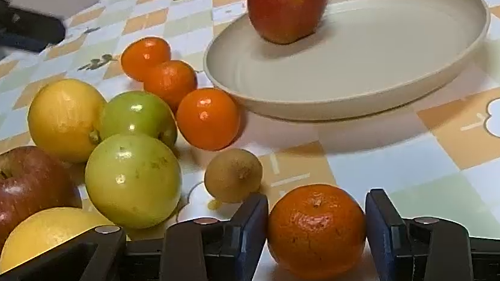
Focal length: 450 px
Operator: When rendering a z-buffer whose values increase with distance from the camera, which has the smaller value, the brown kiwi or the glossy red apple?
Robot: the brown kiwi
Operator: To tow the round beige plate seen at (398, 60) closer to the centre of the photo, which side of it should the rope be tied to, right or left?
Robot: left
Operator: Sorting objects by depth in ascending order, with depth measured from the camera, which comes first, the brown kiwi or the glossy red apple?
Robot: the brown kiwi
